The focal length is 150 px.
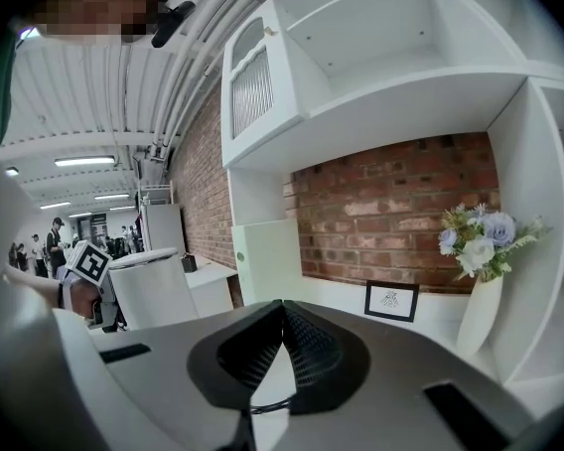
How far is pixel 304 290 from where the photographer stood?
1.955 feet

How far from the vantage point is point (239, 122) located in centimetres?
37.2

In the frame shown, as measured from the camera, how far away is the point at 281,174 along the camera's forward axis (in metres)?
0.629

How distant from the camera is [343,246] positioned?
55.2 centimetres

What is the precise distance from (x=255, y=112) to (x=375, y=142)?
329mm

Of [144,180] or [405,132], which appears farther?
[144,180]

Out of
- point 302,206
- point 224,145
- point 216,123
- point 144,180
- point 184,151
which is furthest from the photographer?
point 144,180

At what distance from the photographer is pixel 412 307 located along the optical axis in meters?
0.316

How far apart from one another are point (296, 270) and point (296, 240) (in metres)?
0.118

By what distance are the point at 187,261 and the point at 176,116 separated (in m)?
1.847

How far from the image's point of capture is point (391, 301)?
35.9 cm

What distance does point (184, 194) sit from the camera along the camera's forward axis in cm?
208.2

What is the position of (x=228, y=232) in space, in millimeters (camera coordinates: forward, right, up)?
(1158, -424, -59)

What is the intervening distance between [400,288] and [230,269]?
1104mm

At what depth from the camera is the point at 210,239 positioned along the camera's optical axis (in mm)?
1475

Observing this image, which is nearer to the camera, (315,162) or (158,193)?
(315,162)

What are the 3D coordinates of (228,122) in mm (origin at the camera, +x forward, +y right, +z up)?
(396, -163, 317)
